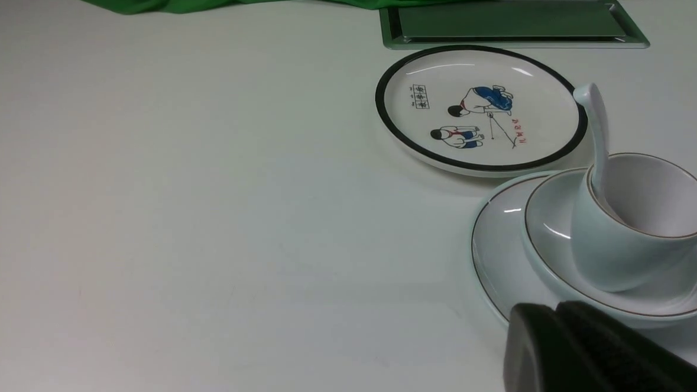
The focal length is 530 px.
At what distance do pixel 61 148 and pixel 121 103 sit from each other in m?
0.076

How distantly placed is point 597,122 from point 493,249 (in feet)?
0.417

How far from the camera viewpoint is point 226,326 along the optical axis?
0.358 m

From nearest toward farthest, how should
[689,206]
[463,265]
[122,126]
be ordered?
[689,206] < [463,265] < [122,126]

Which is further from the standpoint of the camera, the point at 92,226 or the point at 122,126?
the point at 122,126

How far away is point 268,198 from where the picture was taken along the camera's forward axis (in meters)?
0.443

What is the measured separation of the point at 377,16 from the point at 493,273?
395 millimetres

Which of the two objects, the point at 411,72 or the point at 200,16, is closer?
the point at 411,72

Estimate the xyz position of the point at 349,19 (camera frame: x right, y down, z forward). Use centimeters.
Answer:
(0.1, -21.3, 65.3)

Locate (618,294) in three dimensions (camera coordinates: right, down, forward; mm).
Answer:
(177, 65, 354)

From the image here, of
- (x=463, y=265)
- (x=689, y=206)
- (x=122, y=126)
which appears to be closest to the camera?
(x=689, y=206)

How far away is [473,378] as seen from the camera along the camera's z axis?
33.2cm

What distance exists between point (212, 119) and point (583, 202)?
0.342m

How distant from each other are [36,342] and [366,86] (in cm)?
37.0

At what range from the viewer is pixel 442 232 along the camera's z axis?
0.418 meters

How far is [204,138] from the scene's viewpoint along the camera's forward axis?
498 millimetres

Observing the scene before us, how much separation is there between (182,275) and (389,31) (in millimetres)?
387

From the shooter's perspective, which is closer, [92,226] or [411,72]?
[92,226]

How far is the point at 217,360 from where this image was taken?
34.1cm

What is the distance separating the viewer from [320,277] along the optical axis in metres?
0.386

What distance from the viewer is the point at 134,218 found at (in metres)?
0.426

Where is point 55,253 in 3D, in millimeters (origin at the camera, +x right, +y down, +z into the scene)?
(-221, 43, 402)

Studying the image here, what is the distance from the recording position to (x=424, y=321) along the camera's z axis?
360 millimetres
